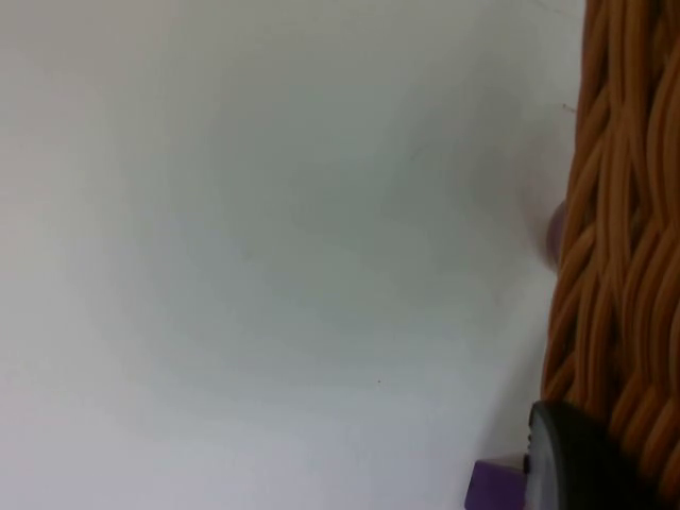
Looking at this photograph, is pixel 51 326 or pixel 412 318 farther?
pixel 412 318

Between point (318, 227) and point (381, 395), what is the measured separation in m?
0.10

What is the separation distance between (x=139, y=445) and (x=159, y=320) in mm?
60

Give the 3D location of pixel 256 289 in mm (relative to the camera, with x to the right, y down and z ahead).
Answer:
(-44, 12, 329)

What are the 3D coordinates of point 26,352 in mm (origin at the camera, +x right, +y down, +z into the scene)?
(-141, 38, 291)

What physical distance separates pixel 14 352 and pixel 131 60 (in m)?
0.14

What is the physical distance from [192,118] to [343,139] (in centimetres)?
7.8

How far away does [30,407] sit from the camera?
0.29 m

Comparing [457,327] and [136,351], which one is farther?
[457,327]

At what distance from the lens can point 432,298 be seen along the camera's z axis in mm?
368

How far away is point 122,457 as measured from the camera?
1.012ft

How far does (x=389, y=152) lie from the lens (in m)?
0.35

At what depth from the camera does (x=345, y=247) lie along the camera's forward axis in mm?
347

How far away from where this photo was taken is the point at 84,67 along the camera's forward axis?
0.30 m

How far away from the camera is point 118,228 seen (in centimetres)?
30.4

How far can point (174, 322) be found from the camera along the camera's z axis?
315 mm

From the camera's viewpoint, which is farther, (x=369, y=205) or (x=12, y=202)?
(x=369, y=205)

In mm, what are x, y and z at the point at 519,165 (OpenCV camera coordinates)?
(103, -60, 387)

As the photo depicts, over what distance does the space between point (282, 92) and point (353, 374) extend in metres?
0.15

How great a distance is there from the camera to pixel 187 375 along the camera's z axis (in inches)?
12.52

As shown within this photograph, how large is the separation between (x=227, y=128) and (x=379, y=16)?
10.4 cm
